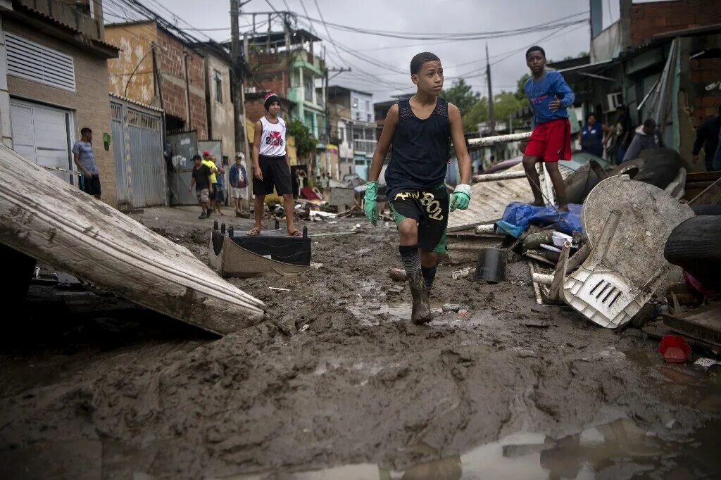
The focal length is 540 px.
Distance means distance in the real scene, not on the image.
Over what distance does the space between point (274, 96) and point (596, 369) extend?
4668 millimetres

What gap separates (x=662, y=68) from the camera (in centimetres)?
1200

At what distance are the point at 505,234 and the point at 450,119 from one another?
2.52m

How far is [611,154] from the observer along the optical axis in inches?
535

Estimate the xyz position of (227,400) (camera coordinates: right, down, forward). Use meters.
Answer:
(-0.55, 0.66, 2.22)

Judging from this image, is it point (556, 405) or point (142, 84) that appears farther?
point (142, 84)

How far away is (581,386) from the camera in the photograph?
239cm

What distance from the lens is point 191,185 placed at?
14.8 meters

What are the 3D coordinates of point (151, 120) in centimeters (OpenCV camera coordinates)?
(-620, -355, 1608)

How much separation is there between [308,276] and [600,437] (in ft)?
10.6

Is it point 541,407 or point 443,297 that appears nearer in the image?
point 541,407

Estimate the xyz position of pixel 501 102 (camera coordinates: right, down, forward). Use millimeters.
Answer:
(14411, -14052, 55250)

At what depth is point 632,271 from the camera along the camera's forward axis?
366 centimetres

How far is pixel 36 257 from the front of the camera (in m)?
2.46

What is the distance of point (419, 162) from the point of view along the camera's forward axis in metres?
3.46

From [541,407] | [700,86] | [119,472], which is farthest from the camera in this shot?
[700,86]

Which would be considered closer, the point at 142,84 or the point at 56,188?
the point at 56,188

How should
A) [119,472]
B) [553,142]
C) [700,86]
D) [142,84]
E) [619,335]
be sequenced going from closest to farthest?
[119,472] → [619,335] → [553,142] → [700,86] → [142,84]

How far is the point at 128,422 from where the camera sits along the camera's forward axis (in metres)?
2.09

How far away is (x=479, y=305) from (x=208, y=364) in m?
2.15

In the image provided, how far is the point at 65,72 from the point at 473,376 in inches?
453

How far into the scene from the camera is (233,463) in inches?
72.2

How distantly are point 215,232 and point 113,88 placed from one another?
1445 centimetres
